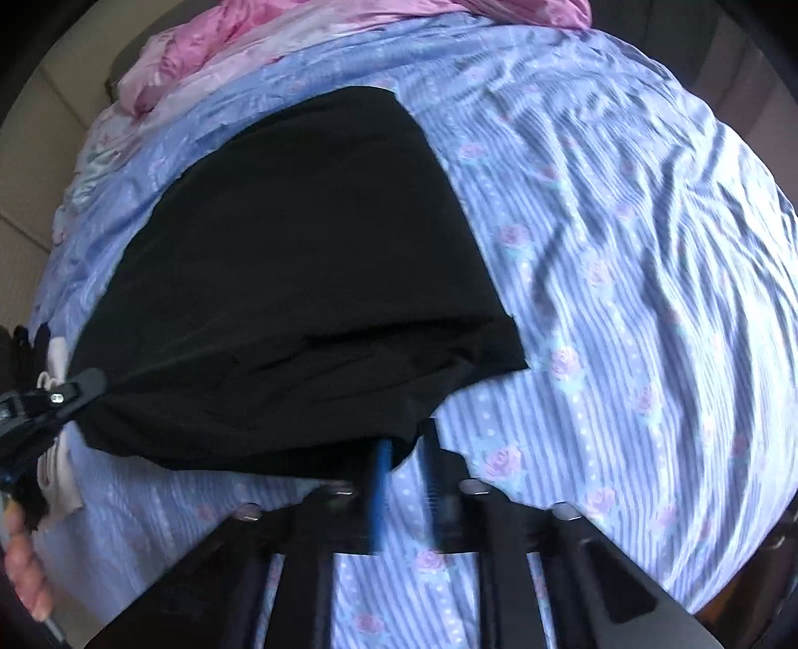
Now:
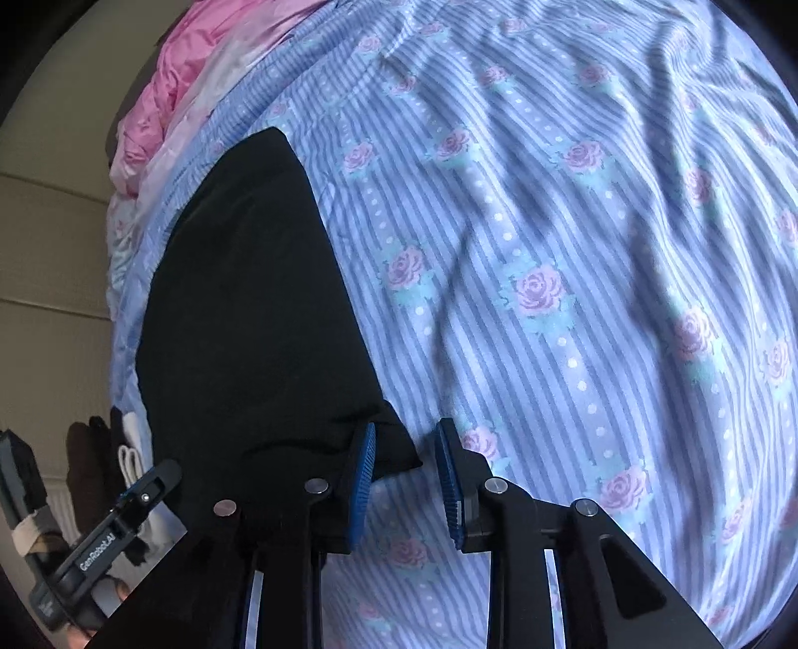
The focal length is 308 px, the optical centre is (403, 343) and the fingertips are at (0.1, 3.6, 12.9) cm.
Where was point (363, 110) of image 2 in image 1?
[469, 120]
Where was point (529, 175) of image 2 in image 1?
[595, 210]
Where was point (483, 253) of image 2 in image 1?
[570, 242]
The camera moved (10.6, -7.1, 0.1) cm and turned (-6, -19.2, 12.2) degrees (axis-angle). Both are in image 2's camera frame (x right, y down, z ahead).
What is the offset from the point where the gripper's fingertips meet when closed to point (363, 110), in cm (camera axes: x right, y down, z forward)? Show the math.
Match in image 1: (469, 120)
Lens distortion: too large to triangulate
Depth ≈ 16.7 cm
Right of the camera ≈ -2.8 cm
Down from the camera ≈ -16.1 cm
Offset = (right, down, depth) − fingertips = (-2.8, -16.1, 16.7) − (0.1, 3.6, 12.9) = (-2.9, -19.7, 3.8) cm
Between the fingers? no
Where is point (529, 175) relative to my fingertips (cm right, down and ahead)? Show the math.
Match in image 1: (595, 210)
Lens distortion: too large to triangulate
Depth ≈ 11.1 cm
Right of the camera ≈ 5.5 cm
Down from the camera ≈ -7.3 cm
Offset = (right, down, depth) − fingertips = (5.5, -7.3, 11.1) − (0.1, 3.6, 12.9) = (5.4, -10.9, -1.8) cm
Between the fingers? no
